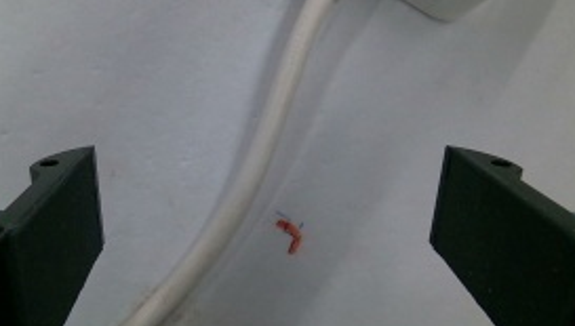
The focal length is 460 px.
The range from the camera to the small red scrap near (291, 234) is 5.7 inches.
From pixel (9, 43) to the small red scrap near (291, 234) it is 4.1 inches.
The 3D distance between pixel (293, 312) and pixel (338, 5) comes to 3.8 inches.
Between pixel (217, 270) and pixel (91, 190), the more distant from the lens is pixel (217, 270).
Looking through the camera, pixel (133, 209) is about 5.3 inches away.
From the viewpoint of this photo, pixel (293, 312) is 5.6 inches away.
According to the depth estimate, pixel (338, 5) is 5.8 inches from the camera.
